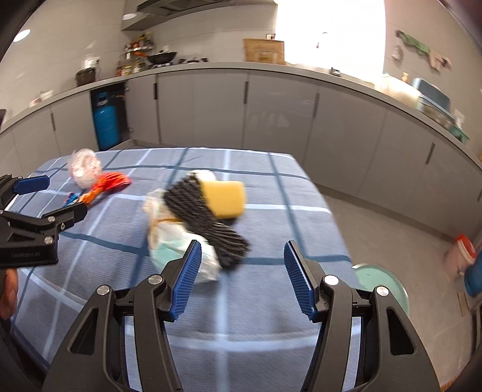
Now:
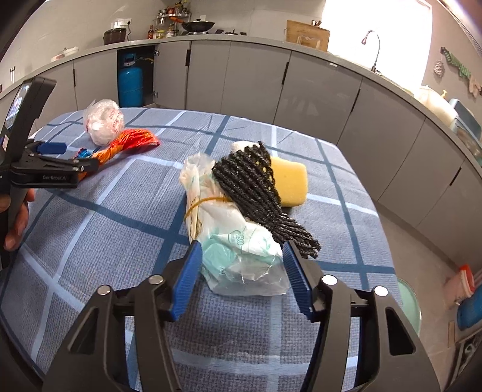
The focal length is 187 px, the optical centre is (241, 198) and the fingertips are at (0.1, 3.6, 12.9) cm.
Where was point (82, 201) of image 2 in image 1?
[76, 234]
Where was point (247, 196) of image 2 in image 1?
[187, 214]
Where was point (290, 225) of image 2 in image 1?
[222, 231]
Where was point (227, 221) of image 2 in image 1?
[172, 233]
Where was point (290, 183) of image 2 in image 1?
[226, 198]
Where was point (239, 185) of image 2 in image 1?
[182, 207]
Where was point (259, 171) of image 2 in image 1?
[194, 193]
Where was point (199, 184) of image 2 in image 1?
[157, 211]
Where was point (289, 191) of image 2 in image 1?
[226, 205]
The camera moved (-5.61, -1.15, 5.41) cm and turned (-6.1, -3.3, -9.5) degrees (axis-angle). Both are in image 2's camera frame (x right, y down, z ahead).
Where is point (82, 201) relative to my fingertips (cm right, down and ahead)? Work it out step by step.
Match in image 1: (76, 234)
Lens distortion: too large to triangulate
Depth ≈ 17.2 cm
Right of the camera ≈ -20.3 cm
Down from the camera ≈ 0.4 cm
Offset = (right, down, depth) - fingertips = (-20.3, 0.4, 17.2) - (0.1, 3.6, 12.9) = (-20.4, -3.2, 4.3) cm
Would the fingertips close on that exact spot? no
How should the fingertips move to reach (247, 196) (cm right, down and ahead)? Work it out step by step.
Match in image 1: (187, 214)
Lens distortion: small
With the camera's turn undone = (187, 214) rotated by (6.1, 3.3, 9.5) degrees = (198, 186)
Parallax in x = 198 - 247 = -49 px
Pixels from centre = 198 - 241 = -43 px
Depth = (focal length · move right - pixels from centre · move ahead) / parallax = (187 · (-5.61) - (-43) · 5.41) / (-49) = (-1049.07 - (-232.63)) / (-49) = -816.44 / (-49) = 16.7 cm
Right of the camera = (x - centre x) · depth / focal length = (247 - 241) · 16.7 / 187 = 0.5 cm
Down from the camera = (y - centre y) · depth / focal length = (196 - 198) · 16.7 / 187 = -0.2 cm
Offset = (right, down, depth) - fingertips = (0.5, -0.2, 16.7) - (0.1, 3.6, 12.9) = (0.4, -3.8, 3.8) cm
Would the fingertips close on that exact spot? no
